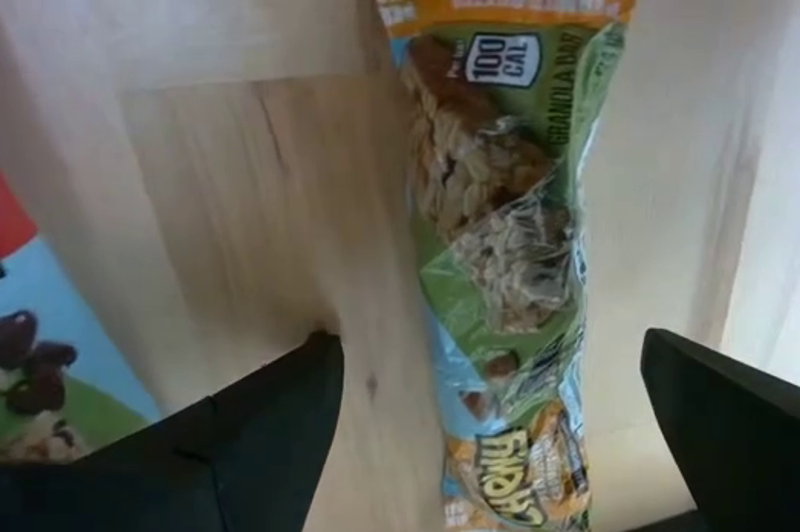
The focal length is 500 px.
the blue-wrapped bar at x=17, y=352 side relative to gripper (left/right): left
the green-wrapped bar at x=499, y=262 side-to-side offset from the fingertips: 4 mm to the left
the blue-wrapped bar at x=17, y=352 offset above or below gripper aim (wrist camera): 20 mm up
Up/down to aim the gripper at the green-wrapped bar at x=499, y=262 (camera frame): up
